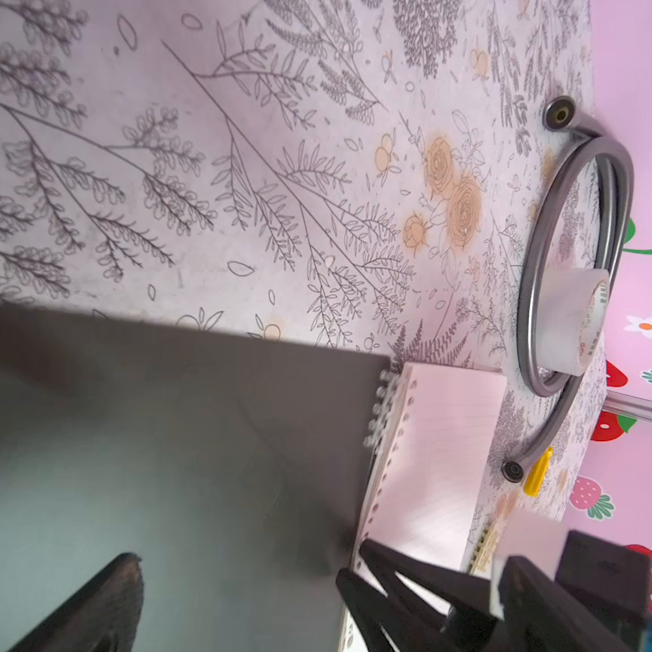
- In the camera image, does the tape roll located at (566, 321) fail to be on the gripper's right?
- No
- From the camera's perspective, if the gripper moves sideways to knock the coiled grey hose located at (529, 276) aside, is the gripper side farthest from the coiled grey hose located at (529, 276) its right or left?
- Left
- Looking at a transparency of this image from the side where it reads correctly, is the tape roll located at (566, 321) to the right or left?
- Right
